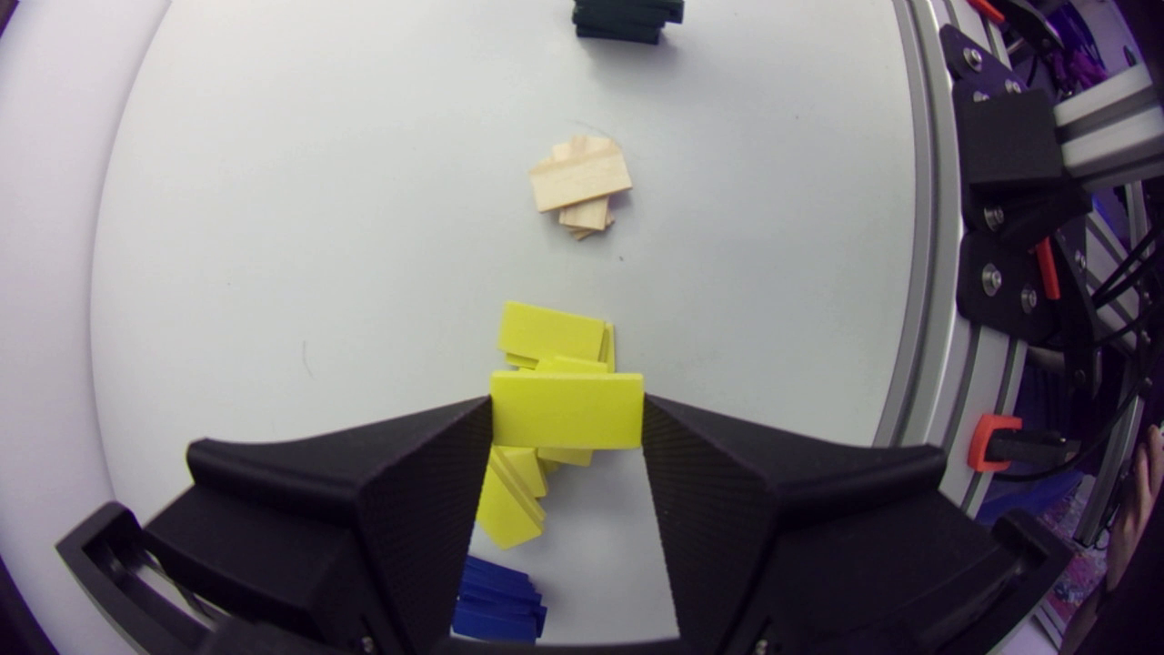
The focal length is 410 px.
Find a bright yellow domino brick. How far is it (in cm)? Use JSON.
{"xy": [543, 333], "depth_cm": 16.6}
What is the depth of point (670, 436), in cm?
10.4
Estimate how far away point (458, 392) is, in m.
0.190
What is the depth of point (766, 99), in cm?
16.6
